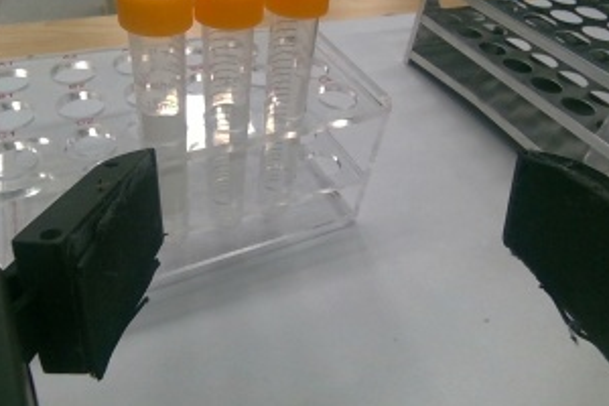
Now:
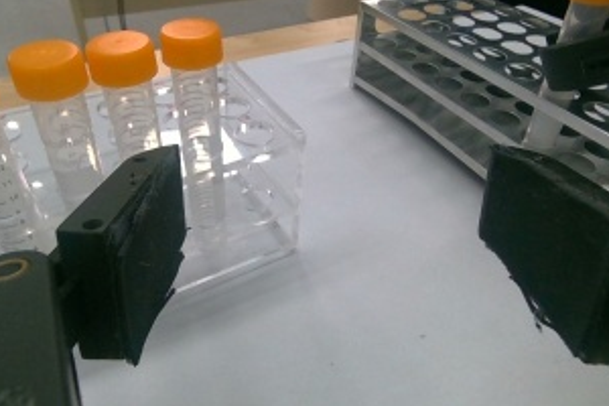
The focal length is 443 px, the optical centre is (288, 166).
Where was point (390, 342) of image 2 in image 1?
[454, 323]
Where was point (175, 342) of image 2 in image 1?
[236, 303]
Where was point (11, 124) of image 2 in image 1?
[80, 65]
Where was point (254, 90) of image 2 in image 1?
[333, 52]
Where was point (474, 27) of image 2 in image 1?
[551, 8]
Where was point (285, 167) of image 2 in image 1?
[363, 135]
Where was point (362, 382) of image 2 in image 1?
[426, 361]
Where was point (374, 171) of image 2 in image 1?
[431, 150]
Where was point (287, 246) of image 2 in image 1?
[345, 217]
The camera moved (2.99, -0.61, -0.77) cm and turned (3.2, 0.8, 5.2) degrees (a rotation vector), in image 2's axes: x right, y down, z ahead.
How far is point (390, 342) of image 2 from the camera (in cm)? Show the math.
In image 1: (454, 323)
Lens distortion: small
Without the rotation = (454, 323) rotated by (-3.2, -0.8, -5.2) degrees = (465, 335)
Disparity in x = 465 - 390 = 75 px
Pixels from centre = 465 - 288 = 177 px
Depth = (focal length * move right - pixels from centre * move ahead) / disparity = (443 * 2.99 - 177 * (-0.77)) / 75 = (1324.57 - (-136.29)) / 75 = 1460.86 / 75 = 19.5 cm
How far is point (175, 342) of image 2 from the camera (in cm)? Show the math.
In image 1: (236, 303)
Lens distortion: small
Without the rotation = (236, 303) rotated by (-3.2, -0.8, -5.2) degrees = (243, 335)
Disparity in x = 243 - 175 = 68 px
Pixels from centre = 243 - 288 = -45 px
Depth = (focal length * move right - pixels from centre * move ahead) / disparity = (443 * 2.99 - (-45) * (-0.77)) / 68 = (1324.57 - 34.65) / 68 = 1289.92 / 68 = 19.0 cm
